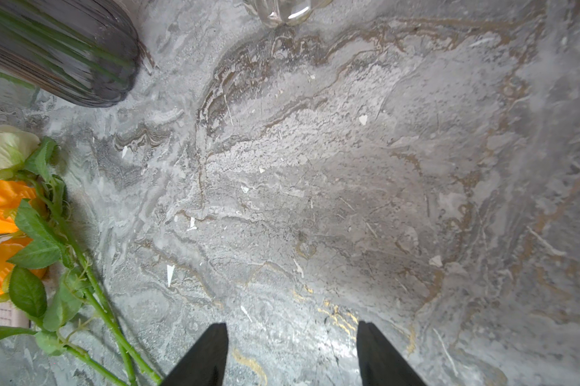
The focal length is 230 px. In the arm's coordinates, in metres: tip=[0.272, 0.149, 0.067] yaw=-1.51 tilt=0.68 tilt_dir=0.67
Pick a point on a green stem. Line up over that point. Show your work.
Green stem: at (83, 357)
Where the gripper would land: (333, 294)
Offset right in the image ≈ -0.251 m
Offset up in the image ≈ -0.083 m
Image right, in the arm's axes = (cos(yaw), sin(yaw)) = (cos(-1.51), sin(-1.51)) = (0.061, -0.998)
Image up, in the arm's axes = (-sin(yaw), cos(yaw)) = (0.998, 0.061)
Move = offset right * image right + offset up * image up = -0.251 * (0.061, -0.998) + (-0.083) * (0.998, 0.061) = (-0.098, 0.245) m
New position = tip + move = (0.272, 0.149) + (-0.098, 0.245) = (0.174, 0.394) m
Length of the move = sqrt((-0.098)^2 + 0.245^2) = 0.264 m
Lined up before the move (within 0.02 m)? 0.264 >= 0.02, so no
